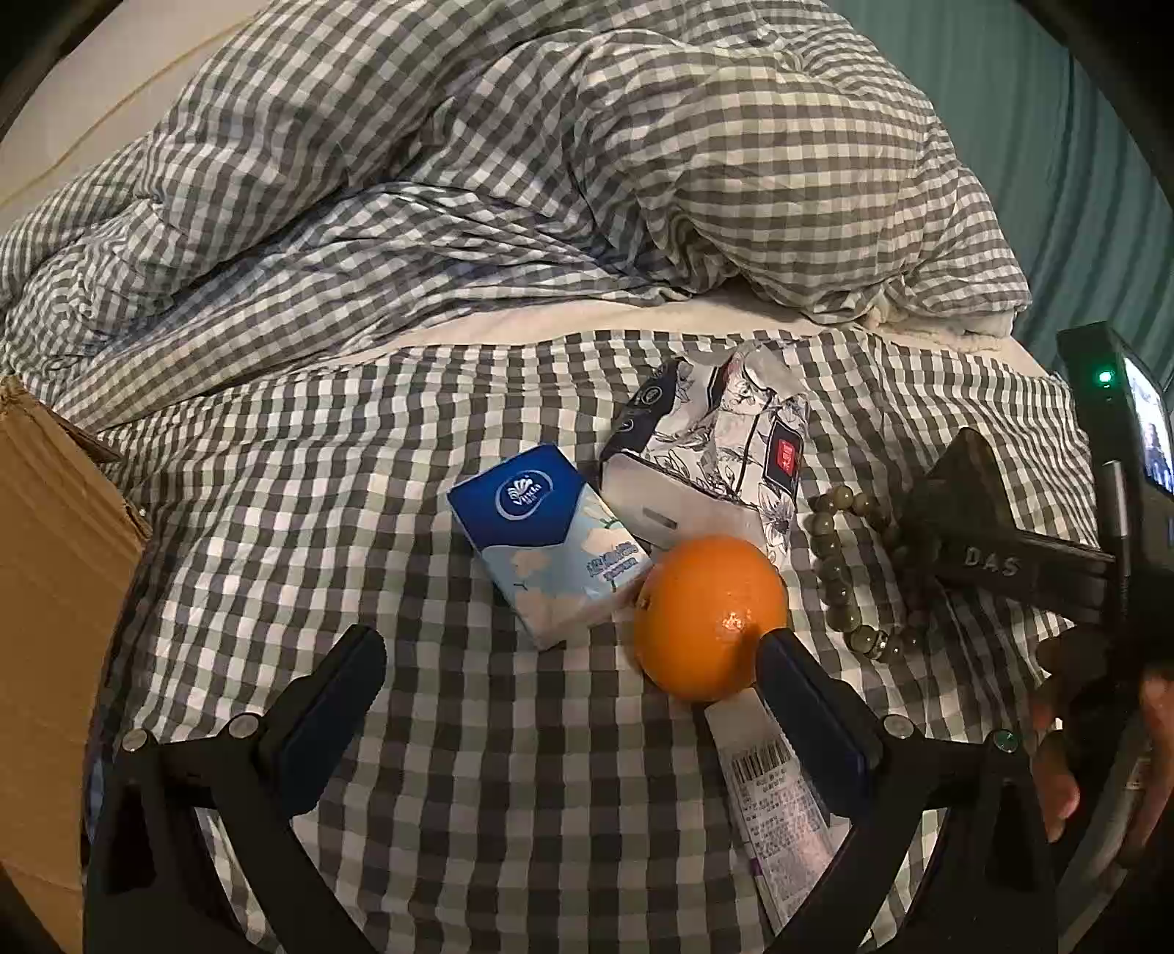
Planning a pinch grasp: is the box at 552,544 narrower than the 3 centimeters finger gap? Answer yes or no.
No.
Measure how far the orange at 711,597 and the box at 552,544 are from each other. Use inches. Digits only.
2.5
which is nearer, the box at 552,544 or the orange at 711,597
orange
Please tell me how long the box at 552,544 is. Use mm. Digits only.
75
